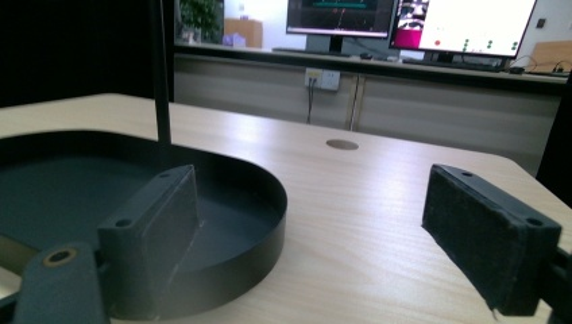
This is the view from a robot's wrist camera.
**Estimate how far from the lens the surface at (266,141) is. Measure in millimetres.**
434mm

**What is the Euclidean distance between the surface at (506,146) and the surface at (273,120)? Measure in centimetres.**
118.7cm

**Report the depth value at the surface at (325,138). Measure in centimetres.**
46.7cm

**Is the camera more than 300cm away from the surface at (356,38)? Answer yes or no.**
No

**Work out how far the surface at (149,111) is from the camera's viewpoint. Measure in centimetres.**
54.5cm

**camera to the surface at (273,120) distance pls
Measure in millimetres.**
548mm

